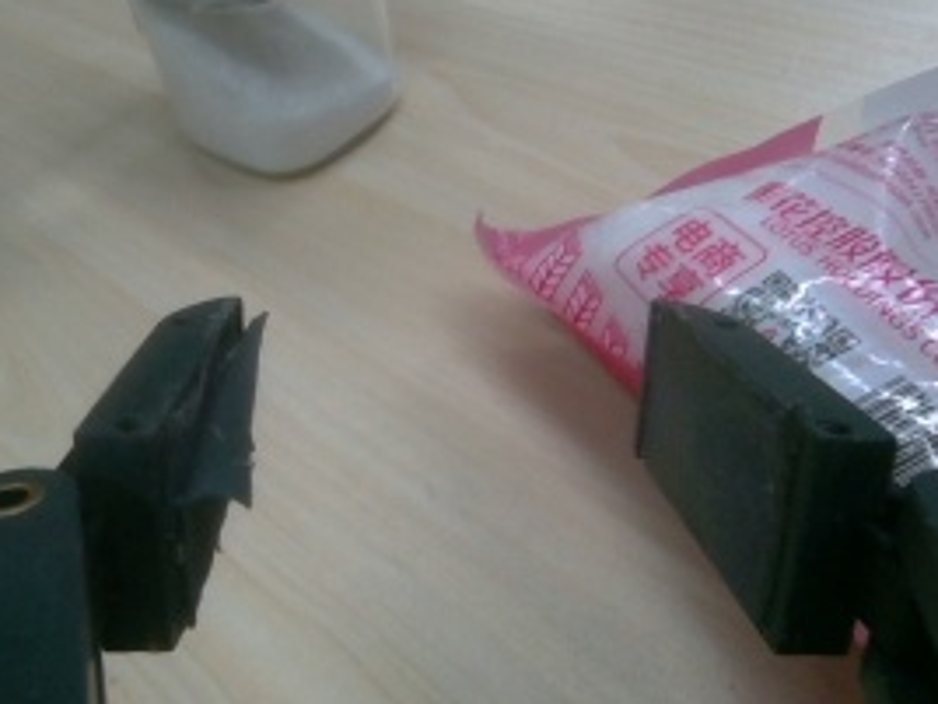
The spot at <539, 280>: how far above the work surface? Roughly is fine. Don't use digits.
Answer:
two centimetres
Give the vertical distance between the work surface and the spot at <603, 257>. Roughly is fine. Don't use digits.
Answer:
three centimetres
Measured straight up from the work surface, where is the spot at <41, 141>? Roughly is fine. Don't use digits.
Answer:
zero centimetres
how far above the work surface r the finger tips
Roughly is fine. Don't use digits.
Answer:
seven centimetres
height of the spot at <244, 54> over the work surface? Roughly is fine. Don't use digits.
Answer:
five centimetres
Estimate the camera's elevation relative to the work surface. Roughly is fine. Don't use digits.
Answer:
sixteen centimetres
